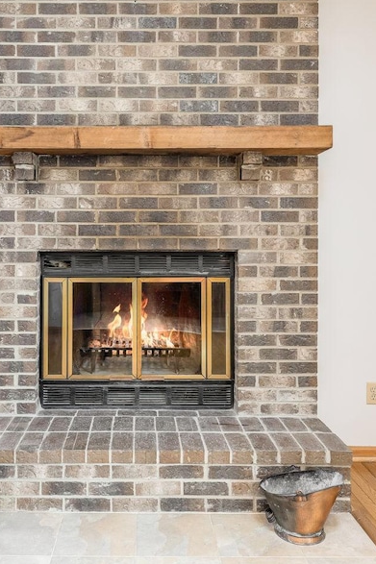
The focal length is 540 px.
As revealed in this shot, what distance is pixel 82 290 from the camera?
8.37 feet

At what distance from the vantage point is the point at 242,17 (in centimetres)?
239

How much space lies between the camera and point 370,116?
257 centimetres

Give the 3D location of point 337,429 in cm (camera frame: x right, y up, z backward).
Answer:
(70, -70, -271)

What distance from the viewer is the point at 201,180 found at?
247cm

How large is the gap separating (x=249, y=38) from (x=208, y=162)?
592mm

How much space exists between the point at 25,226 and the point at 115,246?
1.41 ft

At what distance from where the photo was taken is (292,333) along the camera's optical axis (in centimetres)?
257

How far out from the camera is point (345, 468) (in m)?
2.27

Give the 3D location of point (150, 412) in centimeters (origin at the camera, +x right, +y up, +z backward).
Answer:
(-18, -61, -257)

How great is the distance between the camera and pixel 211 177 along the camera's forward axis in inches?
97.2

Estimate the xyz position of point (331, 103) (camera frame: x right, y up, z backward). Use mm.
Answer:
(672, 846, -2542)

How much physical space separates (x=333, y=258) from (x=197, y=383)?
88cm

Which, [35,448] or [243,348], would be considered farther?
[243,348]

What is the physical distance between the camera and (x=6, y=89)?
91.5 inches

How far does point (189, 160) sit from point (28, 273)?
2.98ft

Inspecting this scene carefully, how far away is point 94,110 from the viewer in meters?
2.36

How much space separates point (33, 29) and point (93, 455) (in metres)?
1.87

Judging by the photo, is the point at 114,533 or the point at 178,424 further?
the point at 178,424

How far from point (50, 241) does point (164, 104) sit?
821mm
